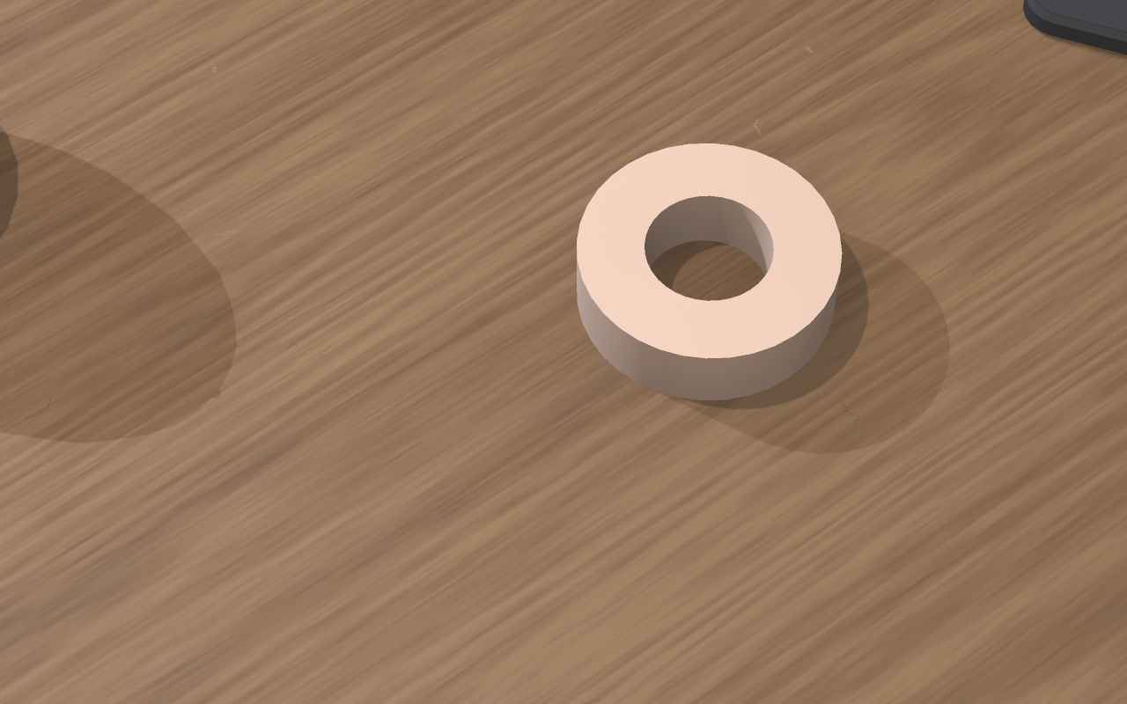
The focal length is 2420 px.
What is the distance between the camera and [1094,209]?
24.71 inches

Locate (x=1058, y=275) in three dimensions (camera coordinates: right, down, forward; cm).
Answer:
(12.6, -2.0, 61.6)

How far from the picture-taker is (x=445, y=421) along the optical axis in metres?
0.593

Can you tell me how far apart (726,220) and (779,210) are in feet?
0.052

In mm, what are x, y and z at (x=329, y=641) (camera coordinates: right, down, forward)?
(-54, 67, 560)

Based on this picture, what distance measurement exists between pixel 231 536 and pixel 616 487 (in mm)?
93

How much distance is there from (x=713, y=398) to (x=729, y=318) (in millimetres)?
22

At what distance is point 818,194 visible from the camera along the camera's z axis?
60.7cm

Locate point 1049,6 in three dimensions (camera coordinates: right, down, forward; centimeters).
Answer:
(13.2, -9.4, 65.5)

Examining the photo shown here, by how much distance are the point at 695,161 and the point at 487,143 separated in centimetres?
6.1

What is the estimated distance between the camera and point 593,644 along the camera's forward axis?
0.560 meters

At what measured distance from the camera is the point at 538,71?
2.146 feet

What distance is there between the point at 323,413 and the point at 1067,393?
18.3 centimetres

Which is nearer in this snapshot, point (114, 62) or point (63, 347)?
point (63, 347)

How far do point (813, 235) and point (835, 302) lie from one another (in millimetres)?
18

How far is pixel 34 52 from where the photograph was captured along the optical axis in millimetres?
659

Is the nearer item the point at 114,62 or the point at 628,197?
the point at 628,197

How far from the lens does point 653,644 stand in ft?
1.836

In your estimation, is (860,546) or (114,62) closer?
(860,546)

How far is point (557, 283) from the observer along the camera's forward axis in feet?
2.020

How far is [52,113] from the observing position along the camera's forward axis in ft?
2.123
